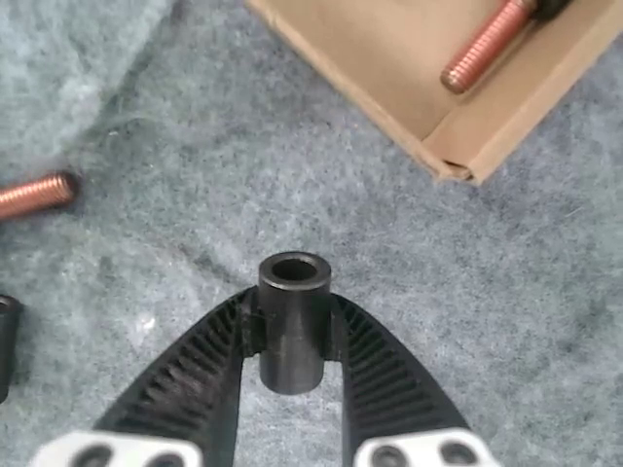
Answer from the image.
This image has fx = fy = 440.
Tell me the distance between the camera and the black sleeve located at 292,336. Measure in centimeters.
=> 11.4 cm.
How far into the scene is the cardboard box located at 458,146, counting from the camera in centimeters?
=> 11.7 cm.
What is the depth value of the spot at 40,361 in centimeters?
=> 15.0 cm.
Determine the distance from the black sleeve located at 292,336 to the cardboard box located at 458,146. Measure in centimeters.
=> 6.7 cm.
